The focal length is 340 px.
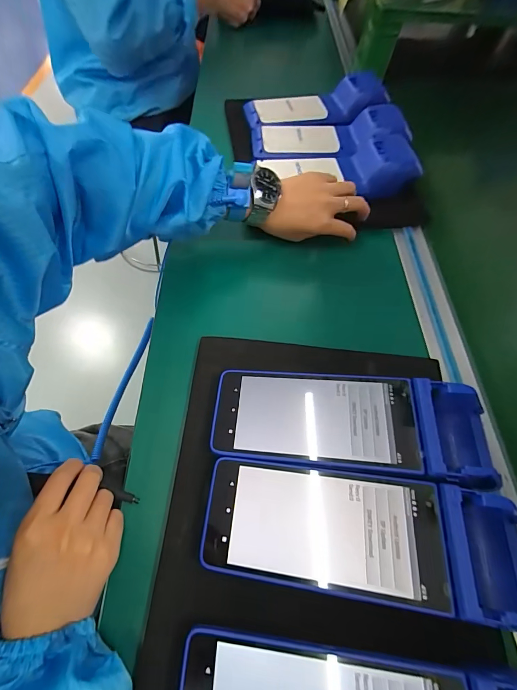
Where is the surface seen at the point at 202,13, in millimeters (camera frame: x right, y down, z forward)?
(-123, -663, 723)

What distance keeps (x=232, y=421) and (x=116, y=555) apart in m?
0.132

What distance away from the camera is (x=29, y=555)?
0.188 metres

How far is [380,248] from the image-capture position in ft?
1.498

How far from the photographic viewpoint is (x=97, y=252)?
33.9 cm

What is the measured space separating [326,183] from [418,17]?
0.485 meters

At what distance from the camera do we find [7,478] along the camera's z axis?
0.812 ft

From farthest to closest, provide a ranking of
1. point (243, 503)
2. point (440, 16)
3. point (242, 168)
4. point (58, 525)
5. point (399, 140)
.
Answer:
point (440, 16) → point (399, 140) → point (242, 168) → point (243, 503) → point (58, 525)

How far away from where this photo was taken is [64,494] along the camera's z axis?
222mm

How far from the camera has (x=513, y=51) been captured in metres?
0.878

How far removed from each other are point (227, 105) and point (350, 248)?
0.381 meters

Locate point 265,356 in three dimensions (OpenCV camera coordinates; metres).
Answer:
(0.003, 0.015, 0.353)

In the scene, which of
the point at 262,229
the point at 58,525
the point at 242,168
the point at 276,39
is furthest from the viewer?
the point at 276,39

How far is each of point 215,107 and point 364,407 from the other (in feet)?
3.013

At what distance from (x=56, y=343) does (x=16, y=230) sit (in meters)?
1.654

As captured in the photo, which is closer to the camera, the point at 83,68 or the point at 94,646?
the point at 94,646

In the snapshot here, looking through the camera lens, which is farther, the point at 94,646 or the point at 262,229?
the point at 262,229

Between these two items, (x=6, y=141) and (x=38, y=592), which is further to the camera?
(x=6, y=141)

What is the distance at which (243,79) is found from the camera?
859 millimetres

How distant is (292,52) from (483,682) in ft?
3.705

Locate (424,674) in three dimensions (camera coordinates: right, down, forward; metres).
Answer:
(0.093, 0.191, 0.195)

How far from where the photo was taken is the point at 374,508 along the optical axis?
246mm

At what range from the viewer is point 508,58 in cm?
88.7
